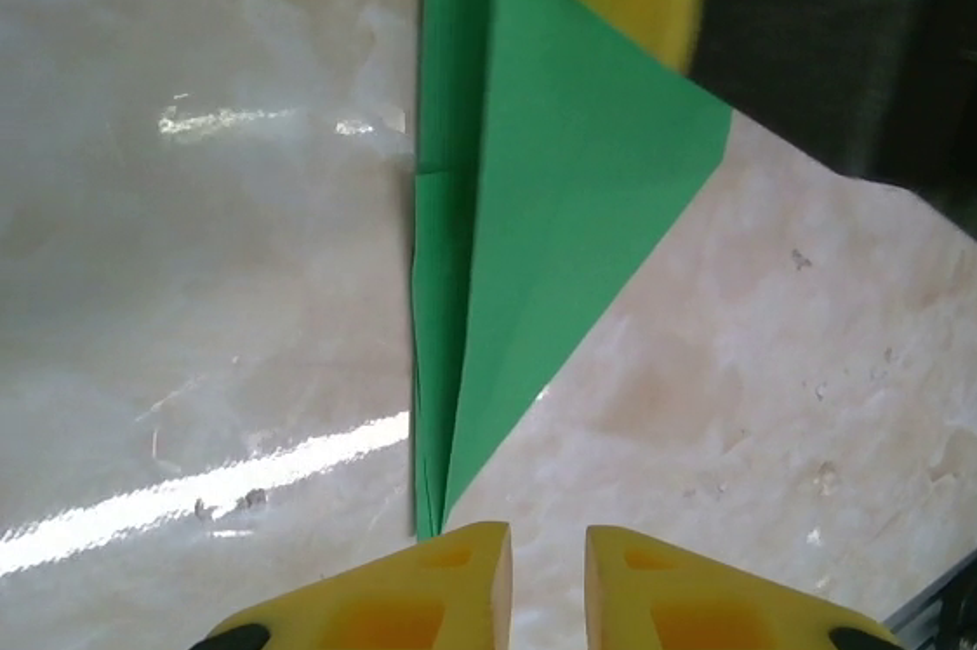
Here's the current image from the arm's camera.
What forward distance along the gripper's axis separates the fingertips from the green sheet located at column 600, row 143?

That'd be 0.102 m.

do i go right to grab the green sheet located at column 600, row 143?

Yep

